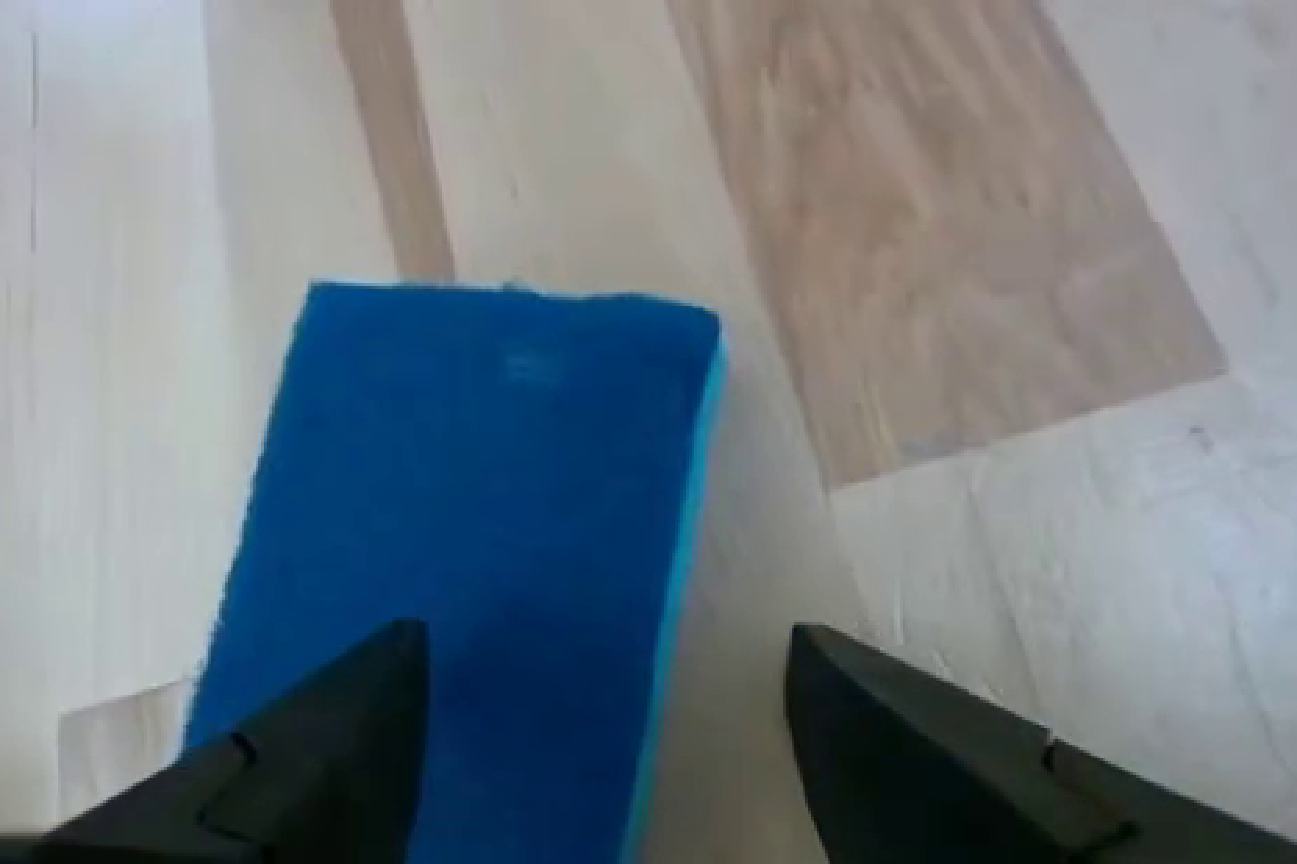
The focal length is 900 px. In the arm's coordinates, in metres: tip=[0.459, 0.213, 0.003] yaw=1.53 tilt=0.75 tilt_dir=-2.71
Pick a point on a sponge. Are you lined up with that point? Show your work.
Sponge: at (479, 482)
Going straight down, the gripper lands at: (622, 663)
Gap right in the picture ≈ -0.018 m
Gap up in the picture ≈ 0.024 m
Picture right, in the arm's axes = (cos(yaw), sin(yaw)) = (cos(1.53), sin(1.53)) = (0.041, 0.999)
Picture up, in the arm's axes = (-sin(yaw), cos(yaw)) = (-0.999, 0.041)
Move = gap right × picture right + gap up × picture up = -0.018 × (0.041, 0.999) + 0.024 × (-0.999, 0.041) = (-0.025, -0.017) m
Target = tip + move = (0.459, 0.213) + (-0.025, -0.017) = (0.434, 0.196) m
Distance to move = √((-0.025)² + (-0.017)²) = 0.030 m
Lined up (within 0.02 m)? 0.030 ≥ 0.02, so no
